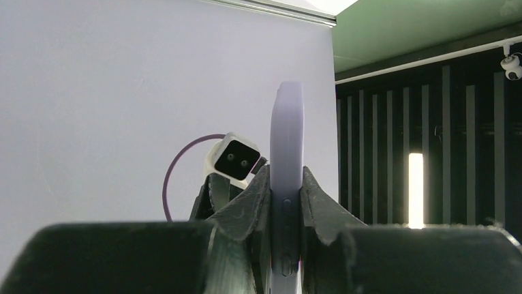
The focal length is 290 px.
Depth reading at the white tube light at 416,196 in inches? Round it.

82

